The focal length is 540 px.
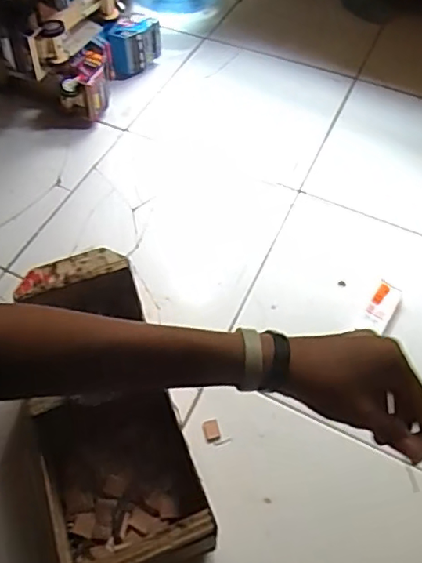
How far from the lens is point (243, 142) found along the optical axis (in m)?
1.10

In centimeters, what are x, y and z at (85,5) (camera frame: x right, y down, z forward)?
(-26.2, -57.3, 104.2)

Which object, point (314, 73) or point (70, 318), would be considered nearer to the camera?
point (70, 318)

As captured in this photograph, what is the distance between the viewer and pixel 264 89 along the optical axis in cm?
118.9

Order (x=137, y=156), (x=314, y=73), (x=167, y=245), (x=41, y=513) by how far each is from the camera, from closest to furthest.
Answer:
(x=41, y=513) → (x=167, y=245) → (x=137, y=156) → (x=314, y=73)

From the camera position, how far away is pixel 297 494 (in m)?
0.78

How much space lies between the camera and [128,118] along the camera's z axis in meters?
1.19

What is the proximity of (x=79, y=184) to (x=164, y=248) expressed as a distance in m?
0.23

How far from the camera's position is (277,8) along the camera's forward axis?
1.49 meters

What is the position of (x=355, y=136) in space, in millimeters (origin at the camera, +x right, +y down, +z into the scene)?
(303, -307, 1107)

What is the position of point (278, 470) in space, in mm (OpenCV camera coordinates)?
(92, 253, 796)

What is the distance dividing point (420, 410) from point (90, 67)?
0.92 m

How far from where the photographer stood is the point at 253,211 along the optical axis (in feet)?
3.29

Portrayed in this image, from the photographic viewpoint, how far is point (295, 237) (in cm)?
99.2

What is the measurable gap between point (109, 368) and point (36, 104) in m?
0.92

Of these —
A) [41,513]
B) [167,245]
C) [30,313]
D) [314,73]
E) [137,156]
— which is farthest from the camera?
[314,73]

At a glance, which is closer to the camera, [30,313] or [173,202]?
[30,313]

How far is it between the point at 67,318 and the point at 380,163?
0.84 meters

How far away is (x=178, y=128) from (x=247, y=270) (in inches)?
15.14

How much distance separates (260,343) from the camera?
41.7cm

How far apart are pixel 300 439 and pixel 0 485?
419 mm

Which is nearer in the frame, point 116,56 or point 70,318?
point 70,318

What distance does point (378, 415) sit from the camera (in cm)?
43.9
